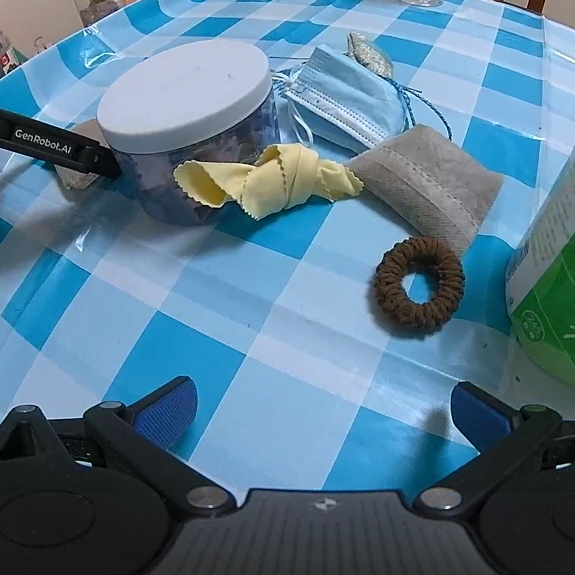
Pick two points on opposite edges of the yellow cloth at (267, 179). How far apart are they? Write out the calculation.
Physical size ≈ 3.3 cm
Opposite edges: (262, 152), (274, 212)
Size in the image = √((274 − 262)² + (212 − 152)²) = 61 px
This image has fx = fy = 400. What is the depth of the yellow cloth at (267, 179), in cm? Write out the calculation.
Depth = focal length × physical size ÷ size in the image = 400 × 3.3 ÷ 61 = 21.6 cm
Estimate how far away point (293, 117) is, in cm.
24.9
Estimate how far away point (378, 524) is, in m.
0.051
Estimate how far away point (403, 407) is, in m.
0.165
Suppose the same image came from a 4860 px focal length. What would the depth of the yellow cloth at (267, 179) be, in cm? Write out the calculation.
Depth = focal length × physical size ÷ size in the image = 4860 × 3.3 ÷ 61 = 262.9 cm
